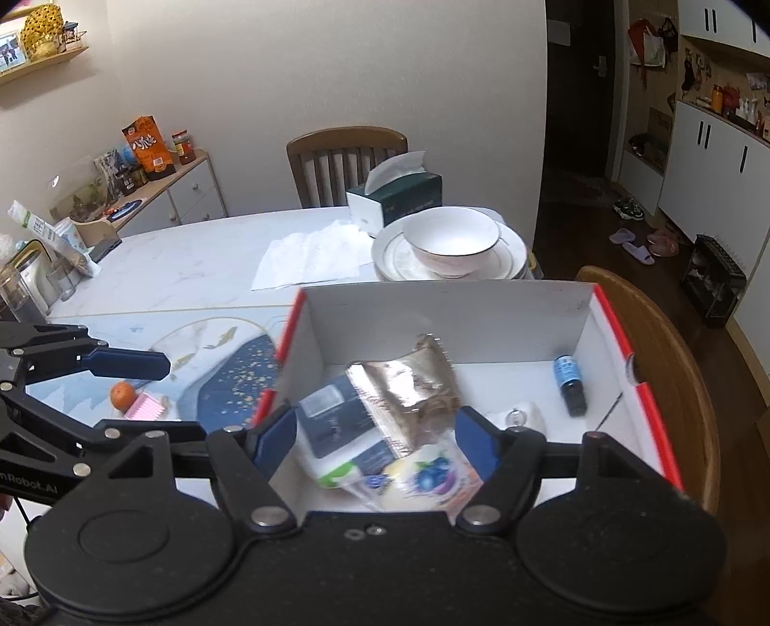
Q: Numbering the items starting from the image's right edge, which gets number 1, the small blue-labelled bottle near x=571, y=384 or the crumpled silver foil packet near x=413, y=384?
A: the small blue-labelled bottle
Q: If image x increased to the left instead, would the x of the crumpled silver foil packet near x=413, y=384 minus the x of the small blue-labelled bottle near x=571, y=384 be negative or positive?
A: positive
